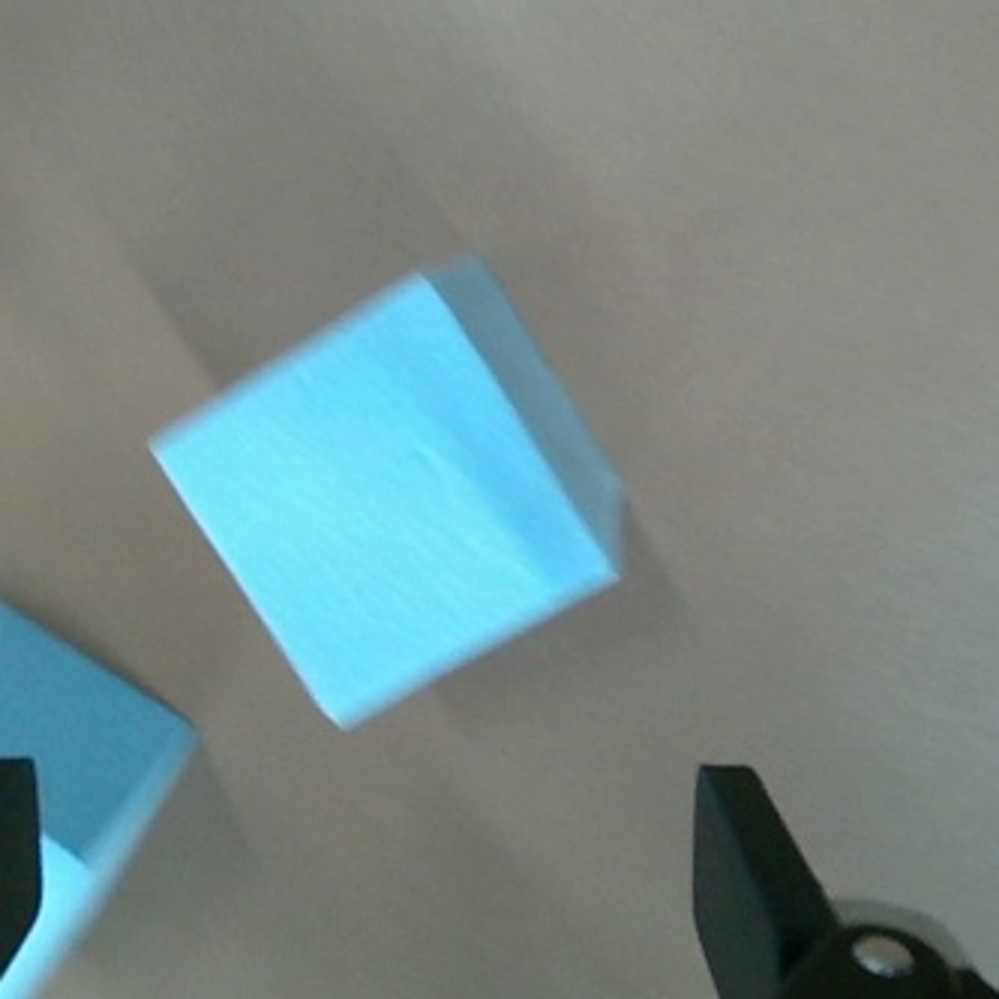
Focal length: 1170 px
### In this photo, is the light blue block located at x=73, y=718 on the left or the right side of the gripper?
Left.

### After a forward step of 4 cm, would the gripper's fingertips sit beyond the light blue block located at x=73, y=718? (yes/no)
No.

